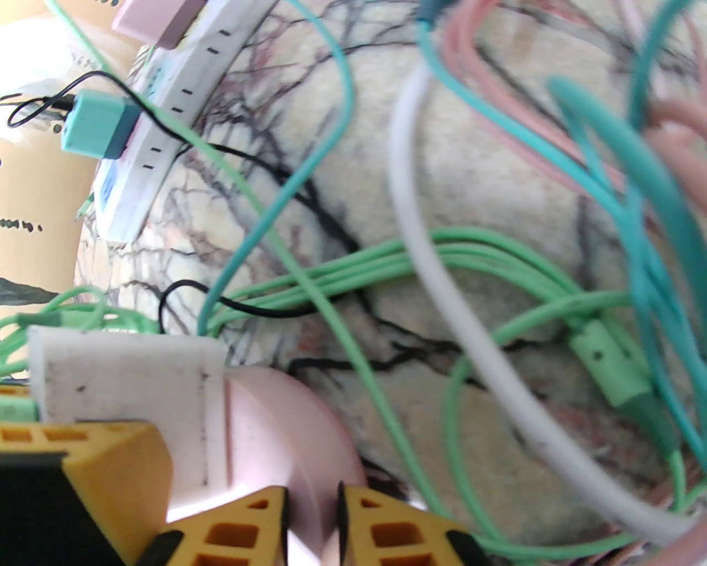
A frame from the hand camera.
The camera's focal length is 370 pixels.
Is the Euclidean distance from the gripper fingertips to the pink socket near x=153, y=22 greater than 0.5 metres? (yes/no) No
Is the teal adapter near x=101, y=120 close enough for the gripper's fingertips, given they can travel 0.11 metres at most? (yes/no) No
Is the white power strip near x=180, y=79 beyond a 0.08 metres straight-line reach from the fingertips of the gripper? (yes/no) Yes
